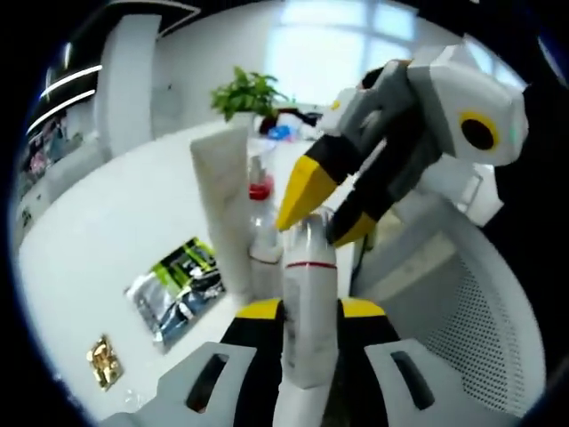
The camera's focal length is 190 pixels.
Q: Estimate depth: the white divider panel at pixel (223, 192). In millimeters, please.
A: Depth: 117 mm.
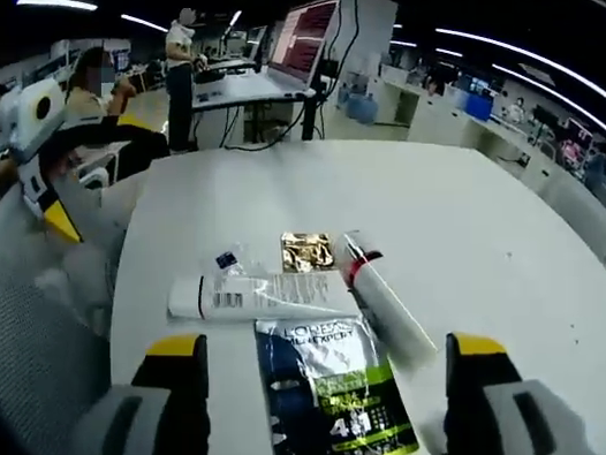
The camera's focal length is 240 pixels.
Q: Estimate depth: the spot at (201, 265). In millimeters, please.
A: Depth: 268 mm.
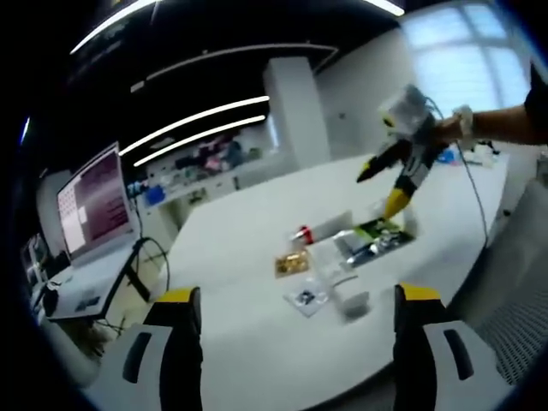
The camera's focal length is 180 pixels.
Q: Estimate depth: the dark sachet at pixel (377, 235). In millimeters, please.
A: Depth: 340 mm.
